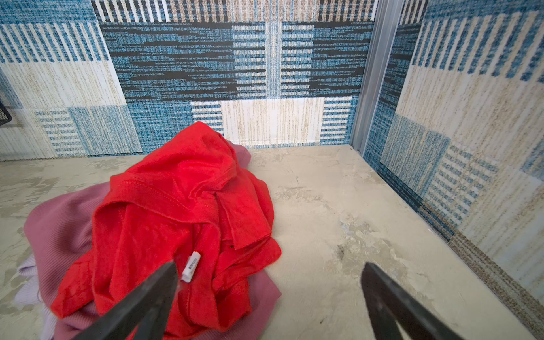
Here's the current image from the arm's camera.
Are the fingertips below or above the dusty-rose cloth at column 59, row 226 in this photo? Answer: below
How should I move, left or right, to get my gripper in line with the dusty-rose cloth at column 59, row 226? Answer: left
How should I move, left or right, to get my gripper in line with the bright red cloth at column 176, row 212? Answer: left
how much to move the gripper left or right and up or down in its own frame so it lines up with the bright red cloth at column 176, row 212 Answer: left 87 mm, then down 32 mm
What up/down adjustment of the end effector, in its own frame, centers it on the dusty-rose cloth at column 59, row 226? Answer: down 43 mm
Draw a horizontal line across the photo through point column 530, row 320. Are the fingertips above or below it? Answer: above
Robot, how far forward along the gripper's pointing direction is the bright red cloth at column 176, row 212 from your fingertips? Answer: 87 mm
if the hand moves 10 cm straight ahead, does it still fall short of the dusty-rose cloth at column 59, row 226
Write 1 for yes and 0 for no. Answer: 0
